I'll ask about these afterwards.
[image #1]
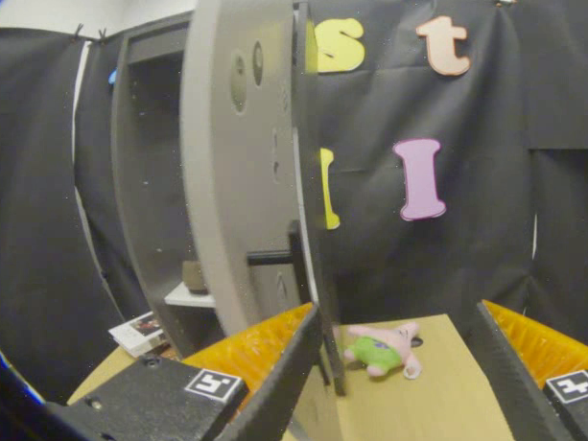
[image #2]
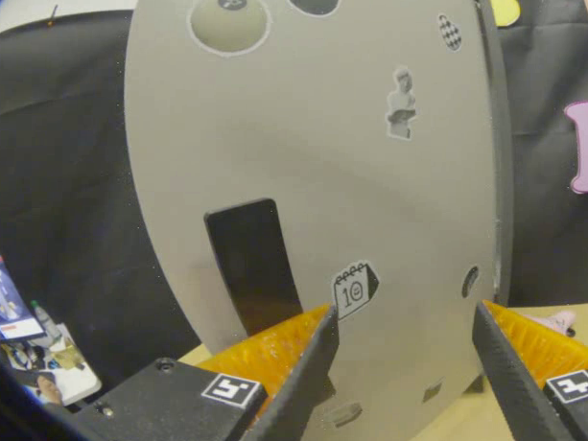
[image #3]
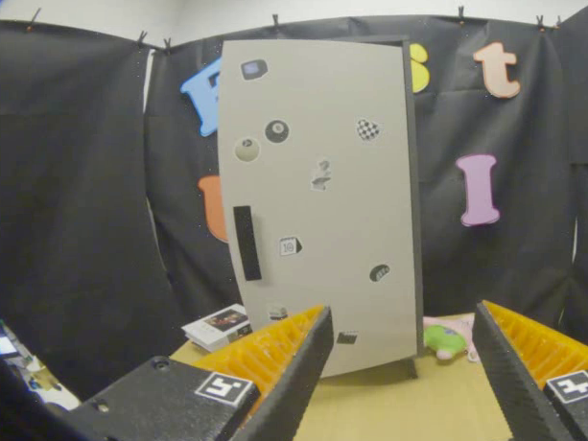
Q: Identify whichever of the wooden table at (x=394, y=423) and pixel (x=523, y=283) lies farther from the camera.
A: Pixel (x=523, y=283).
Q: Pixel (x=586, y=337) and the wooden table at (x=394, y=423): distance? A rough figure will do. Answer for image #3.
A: 99 cm.
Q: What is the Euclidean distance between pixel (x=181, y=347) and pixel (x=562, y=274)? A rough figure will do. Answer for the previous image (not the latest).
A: 157 cm.
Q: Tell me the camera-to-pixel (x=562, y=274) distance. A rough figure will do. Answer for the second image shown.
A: 79 cm.
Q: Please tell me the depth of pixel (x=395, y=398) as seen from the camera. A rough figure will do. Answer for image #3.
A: 65 cm.
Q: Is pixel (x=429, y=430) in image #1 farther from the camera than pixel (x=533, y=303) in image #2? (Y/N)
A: N.
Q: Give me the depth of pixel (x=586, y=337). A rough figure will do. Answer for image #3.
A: 79 cm.
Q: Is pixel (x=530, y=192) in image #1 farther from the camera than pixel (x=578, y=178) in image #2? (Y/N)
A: Y.
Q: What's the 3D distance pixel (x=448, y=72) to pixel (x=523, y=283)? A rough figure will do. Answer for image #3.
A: 113 cm.
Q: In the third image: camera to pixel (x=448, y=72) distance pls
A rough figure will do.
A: 106 cm.
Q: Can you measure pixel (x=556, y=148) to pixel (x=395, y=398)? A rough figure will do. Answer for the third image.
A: 121 cm.
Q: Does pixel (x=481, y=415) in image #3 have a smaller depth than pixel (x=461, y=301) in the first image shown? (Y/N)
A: Y.
